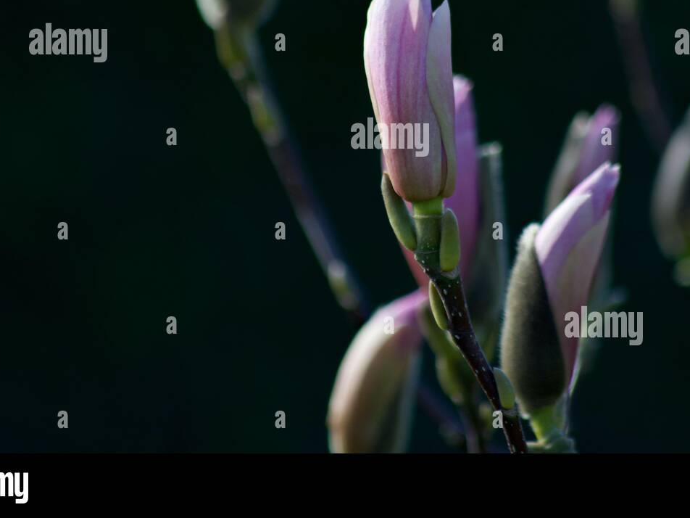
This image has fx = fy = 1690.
Q1. how far away is the green sepal at x=398, y=214 from the camera in this shot
Round it.
A1. Approximately 13 inches

Q2. What's the distance to the flower stem at x=461, y=316 from the camera position? Round it.
A2. Approximately 13 inches

Q3. Please compute the straight-line distance between the flower stem at x=461, y=316 and the pale green bud casing at x=531, y=332. Round it.
A3. Approximately 1 inch

